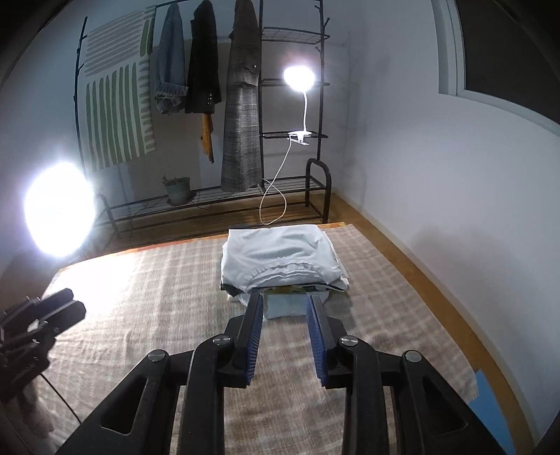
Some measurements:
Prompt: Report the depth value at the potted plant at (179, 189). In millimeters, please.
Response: 1076 mm

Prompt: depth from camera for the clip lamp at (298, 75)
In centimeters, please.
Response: 71.9 cm

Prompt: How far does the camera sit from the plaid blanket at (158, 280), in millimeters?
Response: 507 mm

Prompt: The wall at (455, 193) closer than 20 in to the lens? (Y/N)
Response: N

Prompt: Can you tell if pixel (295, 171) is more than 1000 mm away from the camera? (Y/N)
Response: Y

